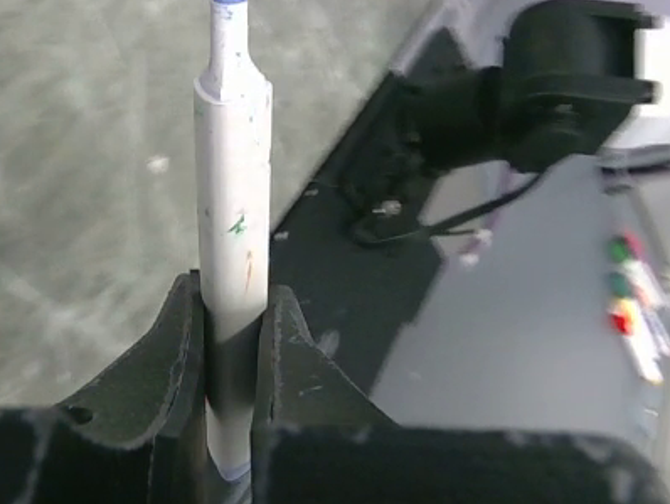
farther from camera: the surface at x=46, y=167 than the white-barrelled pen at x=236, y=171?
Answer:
Yep
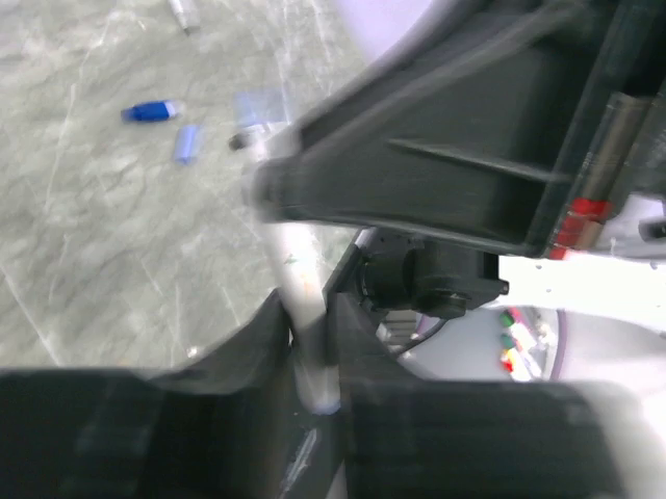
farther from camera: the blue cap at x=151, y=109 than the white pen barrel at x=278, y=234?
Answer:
Yep
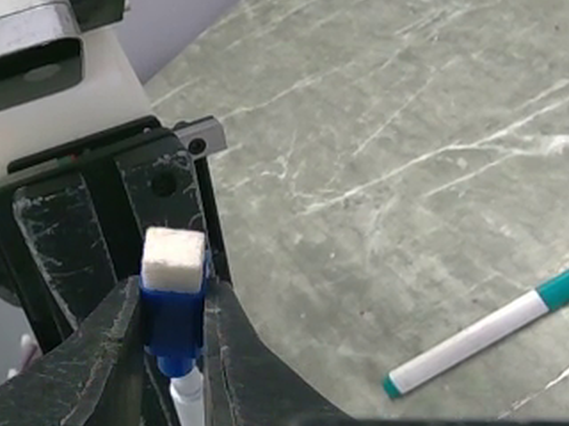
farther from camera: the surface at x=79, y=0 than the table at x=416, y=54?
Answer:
Nope
